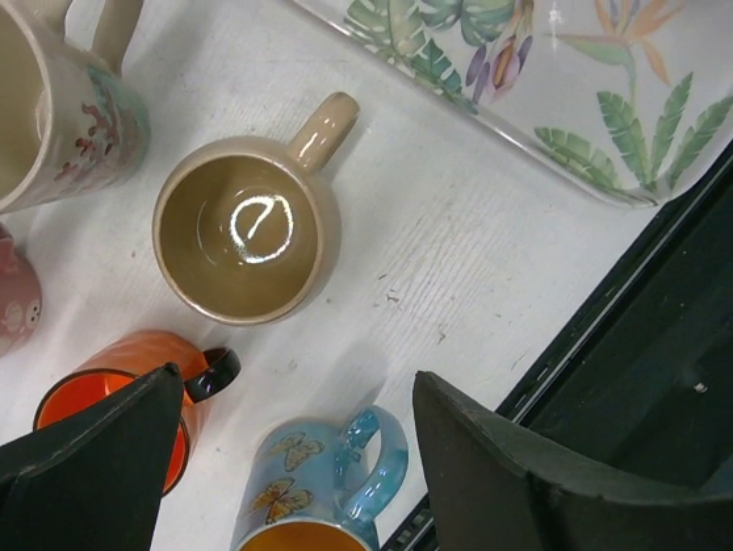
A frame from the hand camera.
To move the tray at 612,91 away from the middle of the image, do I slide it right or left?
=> Right
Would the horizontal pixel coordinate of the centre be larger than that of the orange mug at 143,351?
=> Yes
